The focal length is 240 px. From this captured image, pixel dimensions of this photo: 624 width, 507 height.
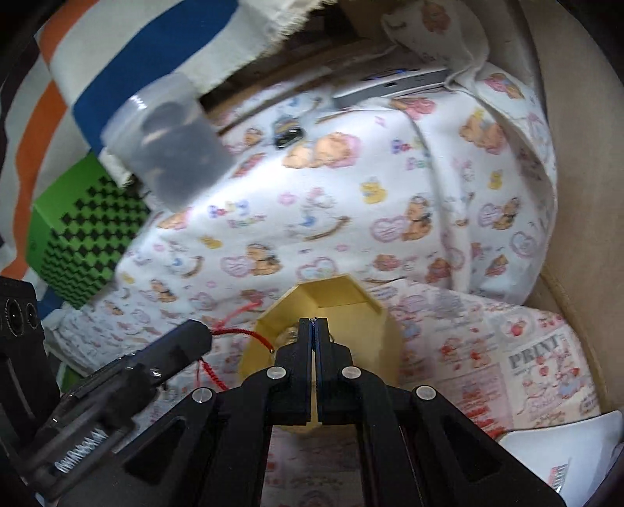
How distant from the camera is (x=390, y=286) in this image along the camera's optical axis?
0.22m

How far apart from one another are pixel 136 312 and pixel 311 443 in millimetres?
281

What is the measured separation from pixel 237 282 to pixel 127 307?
0.20 m

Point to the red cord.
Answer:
[234, 332]

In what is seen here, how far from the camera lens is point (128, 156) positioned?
0.14 m

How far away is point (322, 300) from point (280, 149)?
0.13 meters

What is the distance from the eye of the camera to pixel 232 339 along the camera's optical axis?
0.25 meters

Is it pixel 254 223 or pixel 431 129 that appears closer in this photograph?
pixel 431 129

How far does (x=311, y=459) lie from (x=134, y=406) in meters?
0.13

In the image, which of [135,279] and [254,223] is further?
[135,279]

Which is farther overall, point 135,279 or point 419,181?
point 135,279

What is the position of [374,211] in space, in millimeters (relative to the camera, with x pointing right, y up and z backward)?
(43, 35, -159)

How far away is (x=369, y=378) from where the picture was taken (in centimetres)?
7.3

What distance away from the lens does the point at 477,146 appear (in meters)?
0.12

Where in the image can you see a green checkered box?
(86, 234)

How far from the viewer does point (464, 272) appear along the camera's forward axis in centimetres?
17.0

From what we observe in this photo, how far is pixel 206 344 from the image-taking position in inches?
4.68

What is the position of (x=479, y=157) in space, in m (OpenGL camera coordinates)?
(0.115, 0.073, -0.124)

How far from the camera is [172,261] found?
19.8 cm
